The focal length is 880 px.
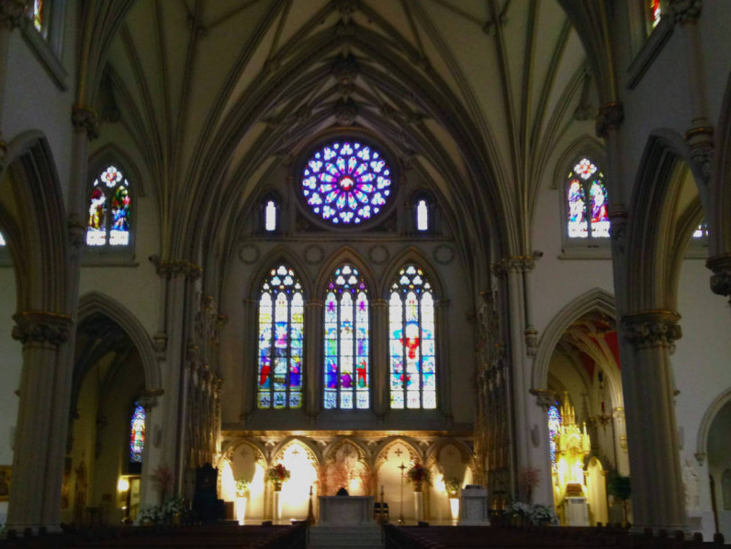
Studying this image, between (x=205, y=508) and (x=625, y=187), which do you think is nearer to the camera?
(x=625, y=187)

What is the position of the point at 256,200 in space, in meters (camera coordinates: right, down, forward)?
(-4.84, -3.29, 39.16)

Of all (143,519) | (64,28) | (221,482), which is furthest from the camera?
(221,482)

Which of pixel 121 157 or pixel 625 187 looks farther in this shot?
pixel 121 157

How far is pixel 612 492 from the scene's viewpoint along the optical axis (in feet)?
105

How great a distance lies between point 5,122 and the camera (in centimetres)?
1410

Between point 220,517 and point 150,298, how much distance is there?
744 centimetres

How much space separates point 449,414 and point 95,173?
17.4 m

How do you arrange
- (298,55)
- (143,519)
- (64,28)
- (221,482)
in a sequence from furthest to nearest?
(221,482)
(298,55)
(143,519)
(64,28)

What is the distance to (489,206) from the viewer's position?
29.1 metres

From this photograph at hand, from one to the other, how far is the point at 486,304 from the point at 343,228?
900cm

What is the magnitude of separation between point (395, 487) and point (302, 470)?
3.91 metres

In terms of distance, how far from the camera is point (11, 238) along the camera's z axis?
676 inches

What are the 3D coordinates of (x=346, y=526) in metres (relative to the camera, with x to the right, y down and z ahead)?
(-0.61, 8.14, 28.54)

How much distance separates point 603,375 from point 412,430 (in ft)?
26.2

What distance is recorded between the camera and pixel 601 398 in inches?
1411

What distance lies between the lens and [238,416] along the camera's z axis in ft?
121

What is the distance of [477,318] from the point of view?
36.0 metres

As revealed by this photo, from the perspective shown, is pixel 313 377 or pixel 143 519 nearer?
pixel 143 519

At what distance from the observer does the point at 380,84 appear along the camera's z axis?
1259 inches

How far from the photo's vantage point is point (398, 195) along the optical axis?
130 ft

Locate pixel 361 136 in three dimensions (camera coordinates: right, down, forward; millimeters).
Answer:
(-190, -6249, 39937)

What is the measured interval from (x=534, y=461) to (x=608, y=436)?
9935 mm
